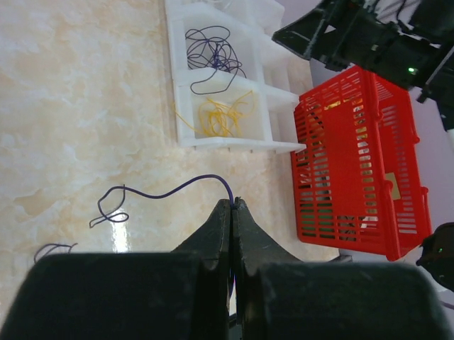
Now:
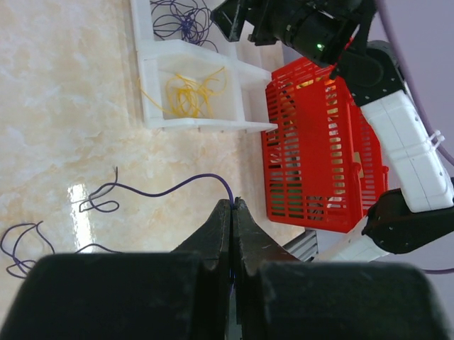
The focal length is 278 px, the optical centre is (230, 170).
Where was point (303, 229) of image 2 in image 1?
[337, 252]
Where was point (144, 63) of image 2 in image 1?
[179, 89]
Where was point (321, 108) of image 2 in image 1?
[350, 128]
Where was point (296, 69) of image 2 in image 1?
[323, 91]
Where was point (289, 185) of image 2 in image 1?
[319, 205]
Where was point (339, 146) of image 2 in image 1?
[369, 164]
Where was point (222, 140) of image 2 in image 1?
[251, 160]
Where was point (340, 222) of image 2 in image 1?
[373, 242]
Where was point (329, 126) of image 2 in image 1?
[358, 145]
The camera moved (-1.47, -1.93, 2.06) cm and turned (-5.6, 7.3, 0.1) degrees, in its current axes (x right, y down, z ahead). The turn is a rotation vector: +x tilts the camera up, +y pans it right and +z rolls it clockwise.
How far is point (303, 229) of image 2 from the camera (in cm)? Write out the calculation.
In image 1: (337, 252)
Lens distortion: small
With the camera's turn undone = (337, 252) rotated by (5.6, -7.3, -0.1) degrees = (296, 220)
Shift in y = 220 - 229 = -9 px, too small to triangulate
Depth by eye ~ 89.3 cm
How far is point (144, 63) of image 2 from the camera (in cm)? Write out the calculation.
In image 1: (179, 89)
Lens distortion: small
With the camera's turn undone = (179, 89) rotated by (5.6, -7.3, -0.1) degrees = (139, 55)
Shift in y = 55 - 63 = -8 px, too small to triangulate
Depth by eye ~ 42.2 cm
